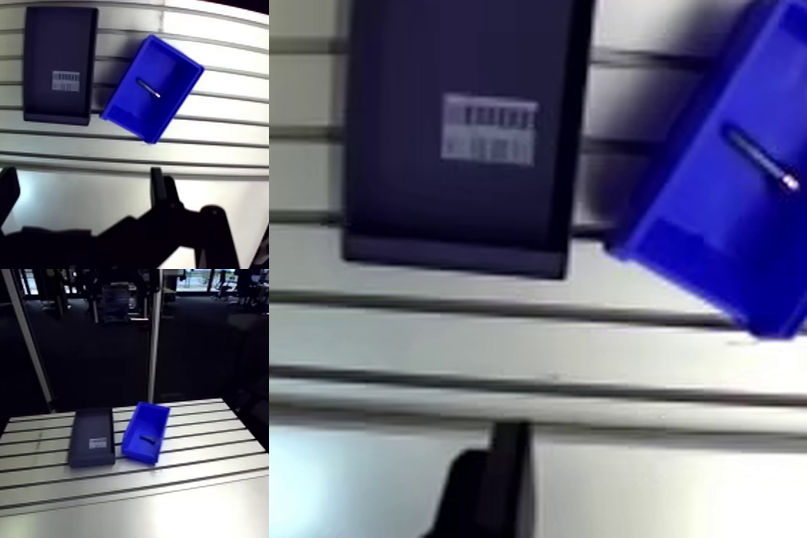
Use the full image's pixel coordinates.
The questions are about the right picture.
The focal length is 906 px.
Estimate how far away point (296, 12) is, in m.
0.457
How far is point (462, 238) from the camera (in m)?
0.495
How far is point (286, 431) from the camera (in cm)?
54.5
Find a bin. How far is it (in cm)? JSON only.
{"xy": [700, 283], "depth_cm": 48.6}
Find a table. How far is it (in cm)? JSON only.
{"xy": [545, 341], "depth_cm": 53.8}
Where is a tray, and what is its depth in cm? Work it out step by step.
Pixel: (469, 27)
Edges: (346, 65), (585, 85)
Size in pixels = sqrt((585 - 346)**2 + (85 - 65)**2) = 240 px
Physical size ~ 12.7 cm
Distance from the camera = focal length * physical size / size in pixels = 906 * 12.7 / 240 = 47.9 cm
